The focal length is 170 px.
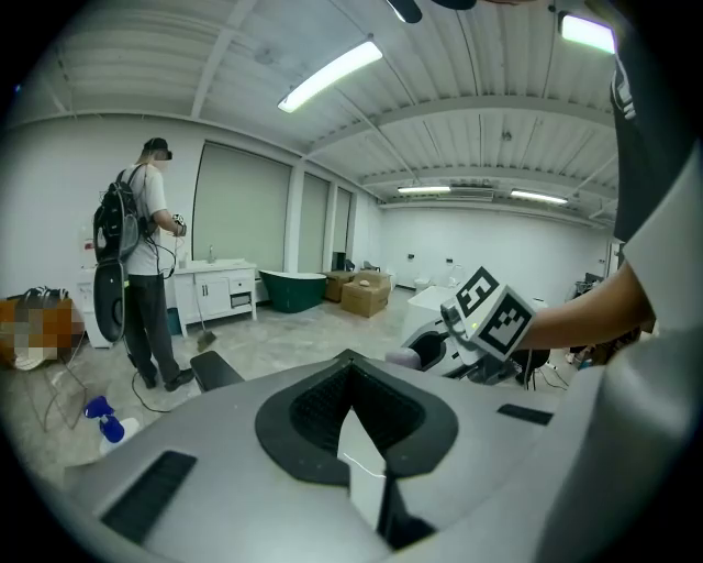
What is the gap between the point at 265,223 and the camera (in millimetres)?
2661

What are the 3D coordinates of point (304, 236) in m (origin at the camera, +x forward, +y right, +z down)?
(3.348, -0.917, -0.876)

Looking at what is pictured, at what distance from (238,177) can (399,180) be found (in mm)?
3178

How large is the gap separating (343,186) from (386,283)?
2.571 metres

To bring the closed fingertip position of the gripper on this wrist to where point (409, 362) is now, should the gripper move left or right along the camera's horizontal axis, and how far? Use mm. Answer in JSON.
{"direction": "right", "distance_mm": 74}

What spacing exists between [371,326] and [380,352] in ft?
2.141

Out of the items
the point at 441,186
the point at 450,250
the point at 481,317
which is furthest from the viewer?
the point at 450,250

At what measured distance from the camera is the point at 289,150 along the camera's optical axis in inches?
92.51

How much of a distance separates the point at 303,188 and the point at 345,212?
138.7 centimetres

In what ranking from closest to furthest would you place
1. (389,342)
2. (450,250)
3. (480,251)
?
(389,342)
(480,251)
(450,250)

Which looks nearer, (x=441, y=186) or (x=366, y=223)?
(x=441, y=186)

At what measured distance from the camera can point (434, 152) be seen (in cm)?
229.7

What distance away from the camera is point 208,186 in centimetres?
180.1

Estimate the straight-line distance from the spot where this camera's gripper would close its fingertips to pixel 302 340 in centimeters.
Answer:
200.6

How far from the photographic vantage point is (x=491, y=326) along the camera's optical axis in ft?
0.440

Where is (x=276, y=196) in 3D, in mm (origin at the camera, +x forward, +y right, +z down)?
(2699, -1315, -1501)

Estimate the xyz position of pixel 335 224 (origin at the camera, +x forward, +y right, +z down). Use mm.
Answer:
(4015, -331, -1347)

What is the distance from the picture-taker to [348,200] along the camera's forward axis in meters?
4.197

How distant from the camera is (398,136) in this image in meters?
2.084

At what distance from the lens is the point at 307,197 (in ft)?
10.470

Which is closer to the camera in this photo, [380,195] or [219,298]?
[219,298]

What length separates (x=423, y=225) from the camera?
15.020 ft

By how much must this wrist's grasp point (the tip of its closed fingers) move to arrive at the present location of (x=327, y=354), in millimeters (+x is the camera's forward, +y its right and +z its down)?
(1588, -235, 765)

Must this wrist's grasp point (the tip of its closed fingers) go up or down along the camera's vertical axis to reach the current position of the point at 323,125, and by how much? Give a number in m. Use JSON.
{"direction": "up", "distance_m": 2.377}

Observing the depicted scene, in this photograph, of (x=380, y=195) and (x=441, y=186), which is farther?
(x=380, y=195)

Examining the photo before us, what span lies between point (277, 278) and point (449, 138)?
10.968ft

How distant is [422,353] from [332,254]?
4.062 meters
